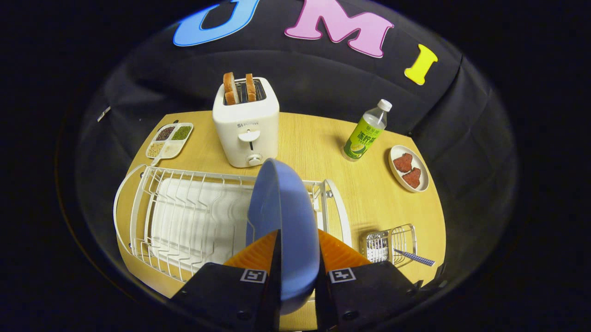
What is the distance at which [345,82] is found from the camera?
461 mm

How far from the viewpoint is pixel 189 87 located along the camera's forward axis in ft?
1.23

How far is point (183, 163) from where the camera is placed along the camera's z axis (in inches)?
12.69

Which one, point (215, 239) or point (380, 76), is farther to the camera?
point (380, 76)

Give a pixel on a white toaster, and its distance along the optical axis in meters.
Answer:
[247,124], 0.233 meters

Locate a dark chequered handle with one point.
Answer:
(415, 257)

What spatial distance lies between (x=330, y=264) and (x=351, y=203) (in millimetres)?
294

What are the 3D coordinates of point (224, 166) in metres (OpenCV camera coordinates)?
(-0.185, -0.016, 0.342)

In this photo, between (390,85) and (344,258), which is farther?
(390,85)

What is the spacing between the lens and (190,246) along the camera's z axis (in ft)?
0.69

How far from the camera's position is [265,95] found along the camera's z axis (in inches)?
10.50

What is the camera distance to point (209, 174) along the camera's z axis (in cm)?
24.0

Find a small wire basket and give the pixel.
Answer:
(390, 244)

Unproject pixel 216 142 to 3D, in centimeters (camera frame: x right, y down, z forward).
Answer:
(-23.6, -9.6, 37.9)

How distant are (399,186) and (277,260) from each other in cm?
47.0

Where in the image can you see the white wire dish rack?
(184,212)

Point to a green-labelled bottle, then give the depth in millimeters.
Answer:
(365, 131), 330 millimeters

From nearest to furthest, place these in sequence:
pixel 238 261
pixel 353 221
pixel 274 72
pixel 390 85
1. pixel 238 261
2. pixel 353 221
3. pixel 274 72
4. pixel 390 85

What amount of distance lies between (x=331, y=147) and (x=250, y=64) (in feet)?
1.40

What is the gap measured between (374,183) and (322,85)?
1.428 feet

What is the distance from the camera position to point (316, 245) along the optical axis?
8.8 centimetres

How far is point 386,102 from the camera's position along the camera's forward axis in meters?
0.26

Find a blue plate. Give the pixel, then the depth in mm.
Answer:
(286, 216), 100 mm
